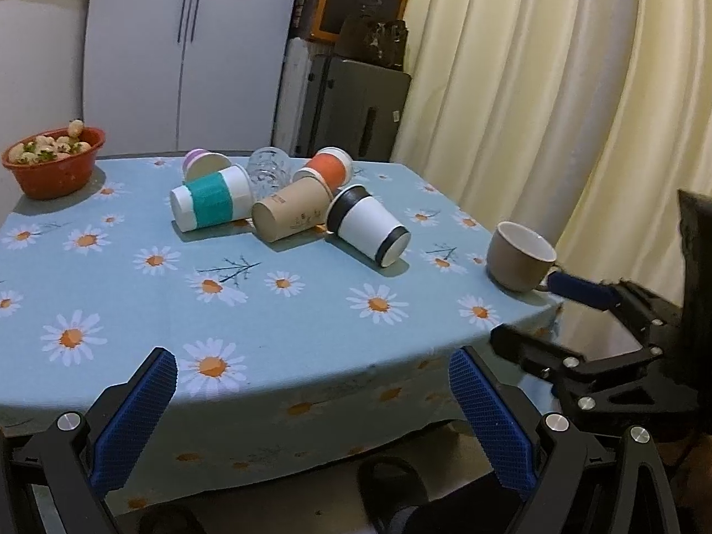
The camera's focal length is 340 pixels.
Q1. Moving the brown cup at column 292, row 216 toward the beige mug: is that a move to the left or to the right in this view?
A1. right

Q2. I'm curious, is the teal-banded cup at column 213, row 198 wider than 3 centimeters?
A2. Yep

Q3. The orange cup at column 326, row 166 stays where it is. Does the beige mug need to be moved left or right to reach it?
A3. left

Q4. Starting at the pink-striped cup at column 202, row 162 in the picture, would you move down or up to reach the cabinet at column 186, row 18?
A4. up

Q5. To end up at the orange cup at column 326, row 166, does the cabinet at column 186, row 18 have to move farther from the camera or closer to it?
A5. closer

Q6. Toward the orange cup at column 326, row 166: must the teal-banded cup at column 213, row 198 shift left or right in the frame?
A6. right

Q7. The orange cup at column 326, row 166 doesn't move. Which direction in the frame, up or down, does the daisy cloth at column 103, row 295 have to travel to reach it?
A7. up

